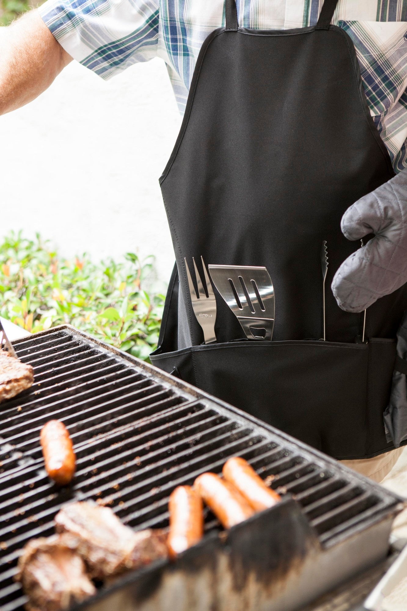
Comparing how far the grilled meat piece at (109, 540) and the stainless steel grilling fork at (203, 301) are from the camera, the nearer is the grilled meat piece.
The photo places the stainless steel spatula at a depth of 1.4 m.
